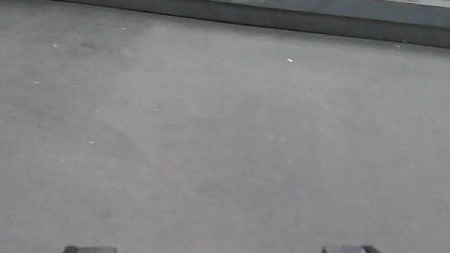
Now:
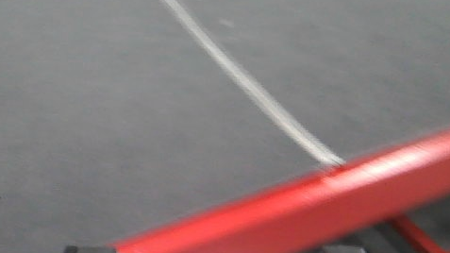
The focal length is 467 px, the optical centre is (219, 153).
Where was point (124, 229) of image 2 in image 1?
out of view
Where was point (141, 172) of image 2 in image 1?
[258, 233]
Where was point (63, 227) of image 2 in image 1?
out of view
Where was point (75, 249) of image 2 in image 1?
on the gripper
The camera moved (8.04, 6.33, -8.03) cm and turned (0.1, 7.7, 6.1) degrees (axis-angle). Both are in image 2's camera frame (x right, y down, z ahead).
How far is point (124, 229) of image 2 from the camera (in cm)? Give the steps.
Match in image 1: out of view, so can't triangulate
Depth by eye ≈ 51.7 cm
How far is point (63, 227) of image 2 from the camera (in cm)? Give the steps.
Match in image 1: out of view, so can't triangulate
Depth by eye ≈ 51.6 cm
